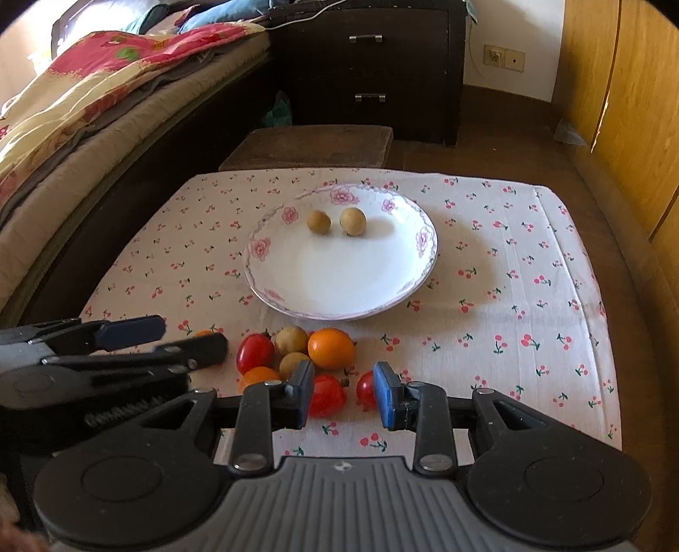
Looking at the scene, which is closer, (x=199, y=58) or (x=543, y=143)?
(x=199, y=58)

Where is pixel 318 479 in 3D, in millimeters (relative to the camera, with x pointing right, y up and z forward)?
(-5, -35, 52)

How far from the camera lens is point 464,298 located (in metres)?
0.277

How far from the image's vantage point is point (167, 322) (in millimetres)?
291

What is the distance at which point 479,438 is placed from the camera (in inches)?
2.86

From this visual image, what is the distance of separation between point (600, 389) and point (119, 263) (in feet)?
1.856

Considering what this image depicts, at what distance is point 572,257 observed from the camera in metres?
0.287

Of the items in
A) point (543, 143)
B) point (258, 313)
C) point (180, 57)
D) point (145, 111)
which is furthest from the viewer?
point (543, 143)

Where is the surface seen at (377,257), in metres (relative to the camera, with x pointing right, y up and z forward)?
(0.035, 0.038, 0.313)

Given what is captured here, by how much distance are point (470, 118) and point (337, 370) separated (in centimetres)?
122.2

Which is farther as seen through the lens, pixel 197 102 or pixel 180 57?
pixel 197 102

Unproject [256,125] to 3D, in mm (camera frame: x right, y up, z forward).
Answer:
(-234, 465, 754)

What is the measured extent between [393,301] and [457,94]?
33.42 inches

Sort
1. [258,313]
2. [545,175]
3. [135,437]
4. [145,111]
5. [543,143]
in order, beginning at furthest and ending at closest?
[543,143] → [545,175] → [145,111] → [258,313] → [135,437]

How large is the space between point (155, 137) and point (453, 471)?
62.5 centimetres

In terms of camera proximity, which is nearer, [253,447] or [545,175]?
[253,447]

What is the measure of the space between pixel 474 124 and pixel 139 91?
111.4cm

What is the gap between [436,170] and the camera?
0.844 metres

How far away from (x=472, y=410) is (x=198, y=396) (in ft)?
0.264

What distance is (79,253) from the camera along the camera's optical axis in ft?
1.050

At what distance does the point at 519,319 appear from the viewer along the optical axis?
25.2cm

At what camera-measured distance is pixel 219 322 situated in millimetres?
288

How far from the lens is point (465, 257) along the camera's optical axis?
30.7cm
